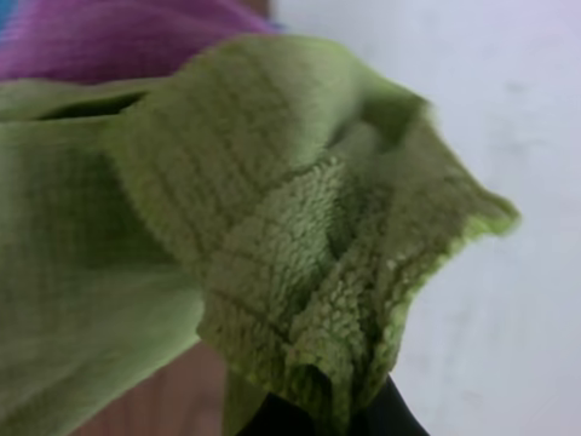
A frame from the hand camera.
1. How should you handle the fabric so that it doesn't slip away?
Keep a firm grip and lift slowly
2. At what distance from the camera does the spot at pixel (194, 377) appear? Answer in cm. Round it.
29
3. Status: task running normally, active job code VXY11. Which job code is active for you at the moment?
The active job code is VXY11.
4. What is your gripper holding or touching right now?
My gripper is holding a bunched-up green cloth.
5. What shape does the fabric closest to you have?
Irregular, bunched and folded
